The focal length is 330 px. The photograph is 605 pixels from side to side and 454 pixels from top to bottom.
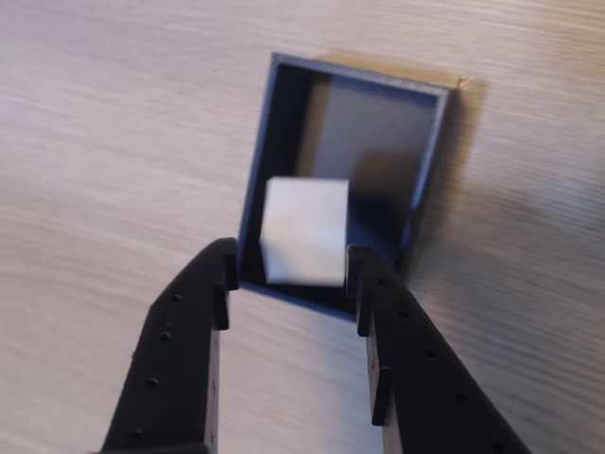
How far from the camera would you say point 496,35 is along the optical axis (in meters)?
0.13

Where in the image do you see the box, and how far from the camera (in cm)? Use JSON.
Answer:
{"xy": [378, 131], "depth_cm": 13.7}

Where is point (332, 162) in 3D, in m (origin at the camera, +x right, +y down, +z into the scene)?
(0.014, -0.030, 0.143)

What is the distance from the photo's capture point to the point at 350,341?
0.16 meters

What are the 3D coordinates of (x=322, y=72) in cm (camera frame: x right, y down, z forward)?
(0.9, -6.7, 13.9)

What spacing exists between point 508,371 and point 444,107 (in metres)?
0.11

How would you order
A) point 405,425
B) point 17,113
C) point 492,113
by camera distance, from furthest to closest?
point 17,113 → point 492,113 → point 405,425

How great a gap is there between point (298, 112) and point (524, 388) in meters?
0.15

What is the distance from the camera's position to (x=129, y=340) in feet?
0.61

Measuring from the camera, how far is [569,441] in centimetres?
13.5

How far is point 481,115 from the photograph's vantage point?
0.439ft

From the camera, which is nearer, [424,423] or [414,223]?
[424,423]

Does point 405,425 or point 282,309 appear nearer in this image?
point 405,425

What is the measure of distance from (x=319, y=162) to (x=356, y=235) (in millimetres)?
36

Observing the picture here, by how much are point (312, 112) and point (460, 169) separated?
67mm

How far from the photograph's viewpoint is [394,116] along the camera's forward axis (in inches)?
5.28

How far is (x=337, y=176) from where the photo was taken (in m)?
0.14

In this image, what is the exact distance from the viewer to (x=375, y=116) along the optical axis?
0.14 m
